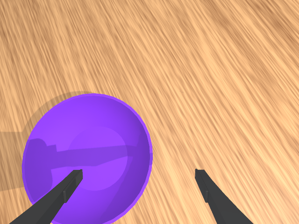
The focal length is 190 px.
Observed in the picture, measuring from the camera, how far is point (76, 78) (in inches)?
10.85

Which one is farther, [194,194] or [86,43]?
[86,43]

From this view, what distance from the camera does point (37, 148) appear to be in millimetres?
224

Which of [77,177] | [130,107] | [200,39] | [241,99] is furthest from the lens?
[200,39]

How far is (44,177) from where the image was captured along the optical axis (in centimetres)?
22.1

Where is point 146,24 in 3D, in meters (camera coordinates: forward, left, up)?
(0.291, 0.005, 0.131)

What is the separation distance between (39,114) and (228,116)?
0.824ft

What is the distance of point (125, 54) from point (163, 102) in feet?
0.30

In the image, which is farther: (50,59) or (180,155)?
(50,59)

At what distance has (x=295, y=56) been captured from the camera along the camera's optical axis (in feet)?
0.85

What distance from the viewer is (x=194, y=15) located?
28.9 centimetres

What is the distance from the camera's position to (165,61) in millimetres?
273

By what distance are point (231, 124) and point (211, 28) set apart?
142 millimetres

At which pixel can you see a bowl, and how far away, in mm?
(93, 149), 242 mm

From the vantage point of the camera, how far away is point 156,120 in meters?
0.25

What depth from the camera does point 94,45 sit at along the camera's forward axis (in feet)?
0.95

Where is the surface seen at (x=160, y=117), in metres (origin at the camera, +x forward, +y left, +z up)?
(0.251, -0.014, -0.008)

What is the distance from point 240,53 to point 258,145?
0.12 metres
